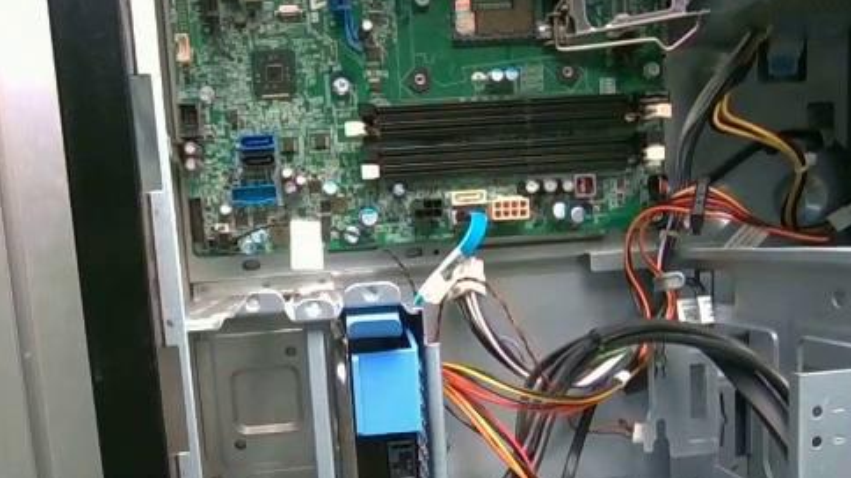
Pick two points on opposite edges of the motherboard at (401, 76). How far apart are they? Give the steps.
Real span ≈ 24.2 cm
Opposite edges: (176, 76), (661, 76)
Span in pixels = 661 − 176 = 485 px
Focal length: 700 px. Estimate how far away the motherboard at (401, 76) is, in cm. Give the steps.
Distance = focal length × real span ÷ span in pixels = 700 × 24.2 ÷ 485 = 34.9 cm
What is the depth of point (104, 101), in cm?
18.6
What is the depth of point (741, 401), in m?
0.380
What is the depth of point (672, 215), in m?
0.348
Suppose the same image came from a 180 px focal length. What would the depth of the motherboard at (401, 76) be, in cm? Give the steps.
Distance = focal length × real span ÷ span in pixels = 180 × 24.2 ÷ 485 = 9.0 cm
